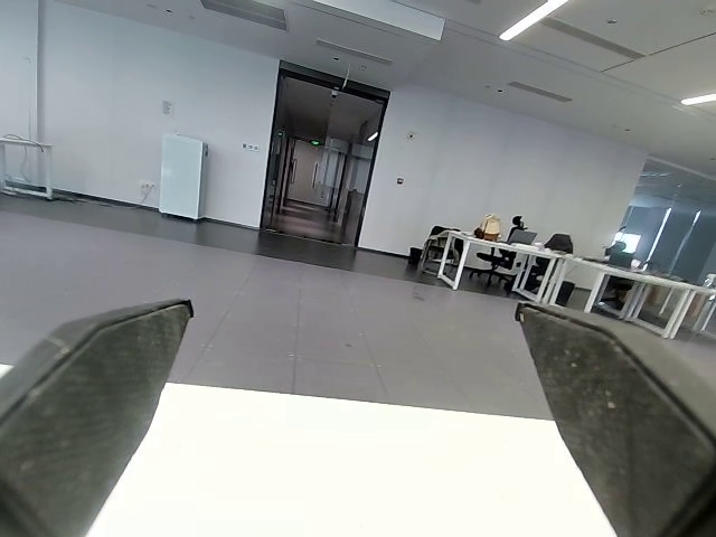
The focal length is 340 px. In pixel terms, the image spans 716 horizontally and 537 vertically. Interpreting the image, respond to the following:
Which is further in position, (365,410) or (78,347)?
(365,410)

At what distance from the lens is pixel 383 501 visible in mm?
295

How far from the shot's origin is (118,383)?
0.066m

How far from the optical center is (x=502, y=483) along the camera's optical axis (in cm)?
34.1

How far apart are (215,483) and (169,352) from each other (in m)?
0.243

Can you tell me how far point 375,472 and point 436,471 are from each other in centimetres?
6.5

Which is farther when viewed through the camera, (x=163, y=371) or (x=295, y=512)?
(x=295, y=512)

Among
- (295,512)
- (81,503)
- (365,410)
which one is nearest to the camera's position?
(81,503)

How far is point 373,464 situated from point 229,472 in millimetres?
131

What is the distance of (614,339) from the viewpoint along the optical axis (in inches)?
2.45

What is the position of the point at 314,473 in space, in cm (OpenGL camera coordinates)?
(-3.7, -16.6, -30.5)

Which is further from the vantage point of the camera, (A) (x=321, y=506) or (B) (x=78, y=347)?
(A) (x=321, y=506)

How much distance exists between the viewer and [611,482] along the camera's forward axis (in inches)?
2.42

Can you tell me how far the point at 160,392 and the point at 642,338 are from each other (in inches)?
4.16

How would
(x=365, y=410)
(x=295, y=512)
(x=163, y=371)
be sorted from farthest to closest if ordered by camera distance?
(x=365, y=410) → (x=295, y=512) → (x=163, y=371)

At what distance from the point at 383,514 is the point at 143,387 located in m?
0.275

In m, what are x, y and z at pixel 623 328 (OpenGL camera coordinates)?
(0.051, -0.008, -0.065)

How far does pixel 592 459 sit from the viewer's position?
0.066 m

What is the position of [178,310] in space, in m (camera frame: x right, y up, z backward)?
(-0.048, -0.006, -0.091)

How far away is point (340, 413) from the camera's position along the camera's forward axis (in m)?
0.383

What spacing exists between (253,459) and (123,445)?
270mm

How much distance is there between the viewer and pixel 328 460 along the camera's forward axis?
1.054ft

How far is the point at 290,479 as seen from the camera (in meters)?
0.295
